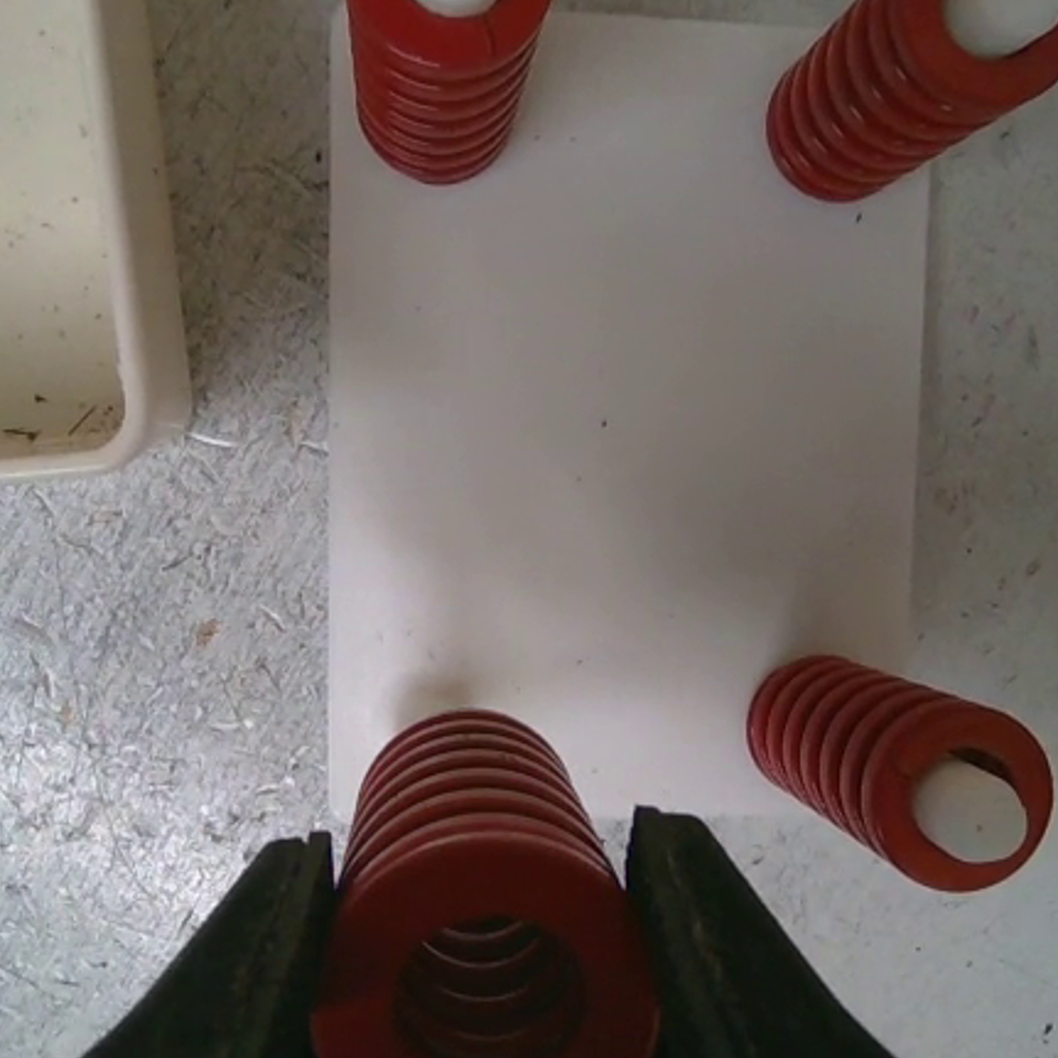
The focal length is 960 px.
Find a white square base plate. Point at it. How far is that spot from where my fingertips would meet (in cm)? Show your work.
Where the fingertips would meet: at (468, 872), depth ~ 9.6 cm
White square base plate: at (627, 362), depth ~ 20.0 cm
Ahead = object depth - fingertip depth = 20.0 - 9.6 = 10.4 cm
Right of the fingertips ~ 3.4 cm
Down from the fingertips ~ -7.1 cm
Distance = sqrt(ahead**2 + right**2 + down**2) = sqrt(10.4**2 + 3.4**2 + (-7.1)**2) = 13.0 cm
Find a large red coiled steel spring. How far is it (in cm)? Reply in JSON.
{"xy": [484, 995], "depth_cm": 9.6}
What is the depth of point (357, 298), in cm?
19.4
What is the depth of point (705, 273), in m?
0.20
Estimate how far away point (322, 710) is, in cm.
20.4
